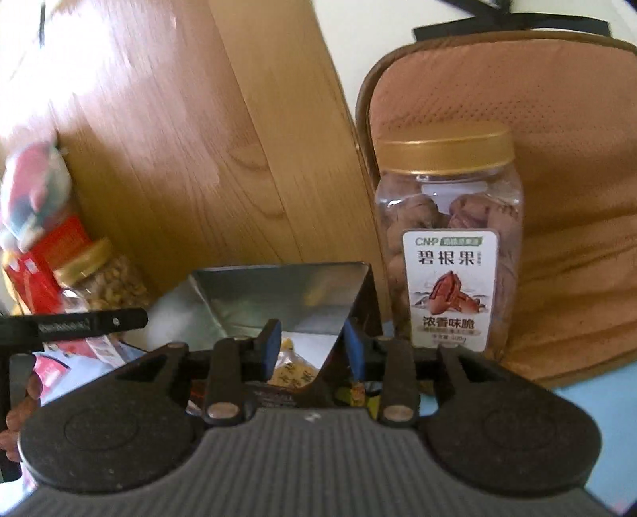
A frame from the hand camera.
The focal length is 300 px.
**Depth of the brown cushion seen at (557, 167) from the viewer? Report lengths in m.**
Roughly 0.188 metres from the viewpoint.

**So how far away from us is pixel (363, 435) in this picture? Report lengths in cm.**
I'd say 5.0 centimetres.

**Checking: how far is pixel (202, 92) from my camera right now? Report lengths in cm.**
It's about 25.5 centimetres away.

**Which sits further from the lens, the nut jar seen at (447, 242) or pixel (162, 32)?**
Probably pixel (162, 32).

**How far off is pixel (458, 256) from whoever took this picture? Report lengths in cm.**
About 16.2 centimetres.

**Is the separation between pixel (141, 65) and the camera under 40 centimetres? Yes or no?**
yes

